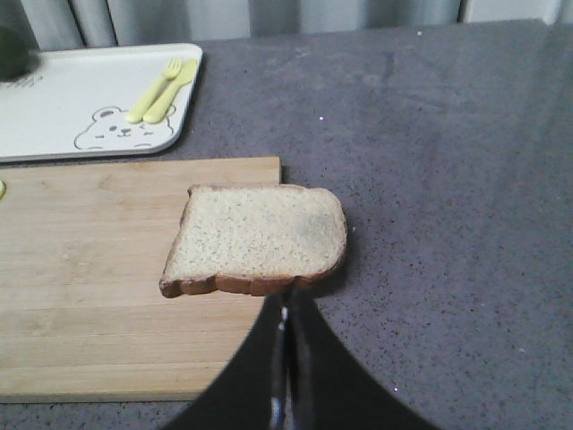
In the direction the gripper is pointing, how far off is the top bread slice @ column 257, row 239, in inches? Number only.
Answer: 8.5
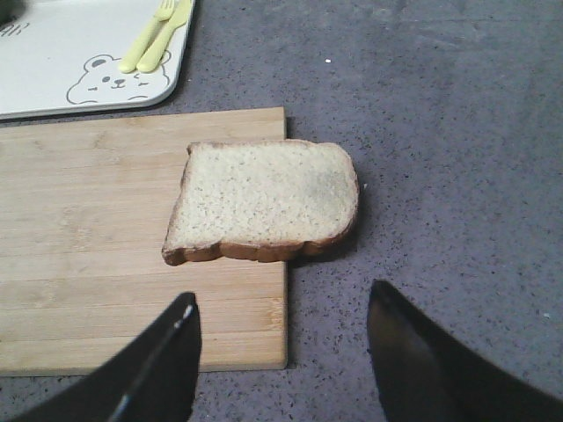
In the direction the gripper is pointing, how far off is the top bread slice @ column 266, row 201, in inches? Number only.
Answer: 8.0
